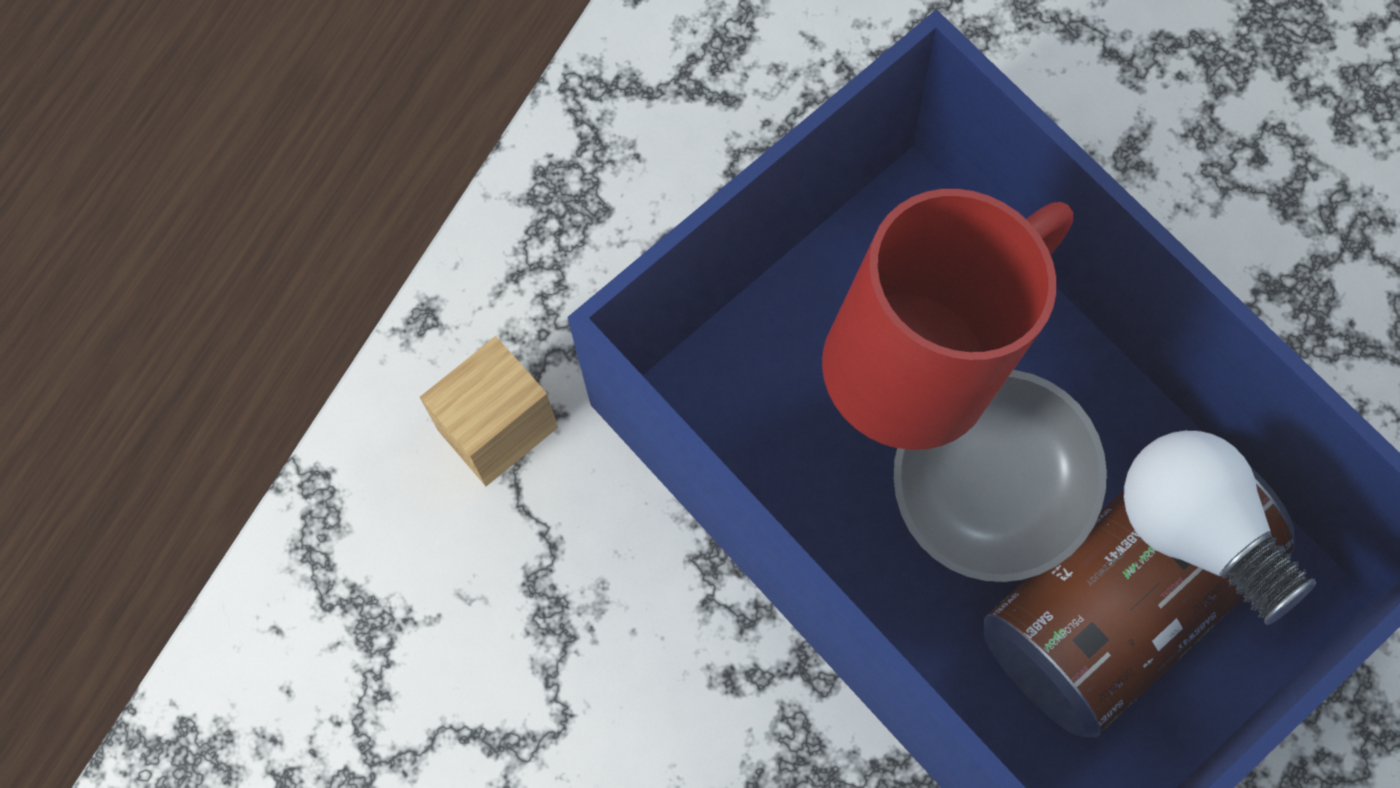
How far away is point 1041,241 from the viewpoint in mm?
735

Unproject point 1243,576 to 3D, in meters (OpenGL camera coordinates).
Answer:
(0.208, -0.070, -0.751)

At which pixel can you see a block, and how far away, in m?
(490, 410), 0.832 m

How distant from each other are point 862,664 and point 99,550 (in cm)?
96.8

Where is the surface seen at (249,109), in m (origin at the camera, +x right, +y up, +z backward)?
(-0.387, 0.244, -1.688)

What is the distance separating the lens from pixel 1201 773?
78.9 centimetres

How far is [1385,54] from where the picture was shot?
928mm

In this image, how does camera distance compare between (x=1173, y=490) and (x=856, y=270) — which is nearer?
(x=1173, y=490)

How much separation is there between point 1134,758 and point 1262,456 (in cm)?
14.0

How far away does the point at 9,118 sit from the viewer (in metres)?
1.691

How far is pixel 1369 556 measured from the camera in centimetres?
82.1

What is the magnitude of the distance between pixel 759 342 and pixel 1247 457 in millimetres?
220

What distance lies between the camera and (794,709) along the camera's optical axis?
844 millimetres

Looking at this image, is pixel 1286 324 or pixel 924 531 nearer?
pixel 924 531

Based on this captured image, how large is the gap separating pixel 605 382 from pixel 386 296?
86.0 cm

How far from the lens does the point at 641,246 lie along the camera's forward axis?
2.980ft

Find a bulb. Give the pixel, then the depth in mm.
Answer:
[1212,518], 748 mm

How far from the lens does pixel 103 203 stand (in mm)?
1665

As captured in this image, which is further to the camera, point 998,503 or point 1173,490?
point 998,503
